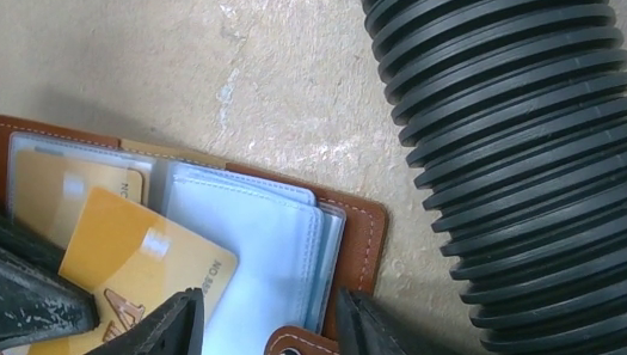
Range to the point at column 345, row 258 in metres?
~0.153 meters.
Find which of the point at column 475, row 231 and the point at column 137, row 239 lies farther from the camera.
The point at column 137, row 239.
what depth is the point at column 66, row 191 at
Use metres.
~0.191 meters.
